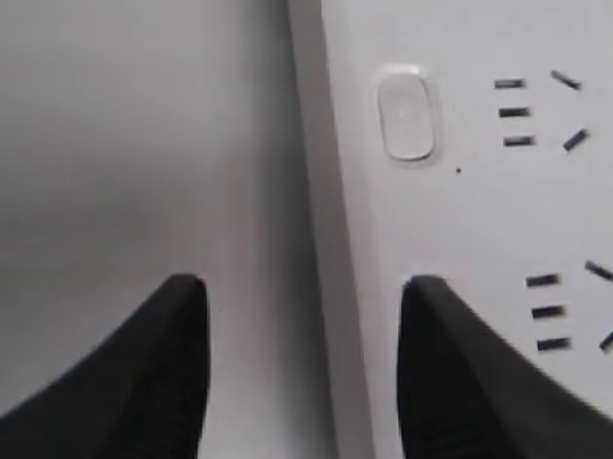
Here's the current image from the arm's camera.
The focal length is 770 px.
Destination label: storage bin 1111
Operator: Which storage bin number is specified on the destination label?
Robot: The destination label specifies storage bin 1111.
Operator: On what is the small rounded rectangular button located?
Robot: On the panel with the slots
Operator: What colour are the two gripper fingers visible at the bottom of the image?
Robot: Black
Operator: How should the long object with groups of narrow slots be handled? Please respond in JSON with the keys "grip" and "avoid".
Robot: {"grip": "Hold it firmly by its long outer edges", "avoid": "Inserting anything metallic into the slots or exposing them to liquid"}
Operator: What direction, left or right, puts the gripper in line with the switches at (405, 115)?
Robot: Right.
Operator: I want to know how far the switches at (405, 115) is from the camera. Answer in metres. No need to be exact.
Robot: 0.16m.
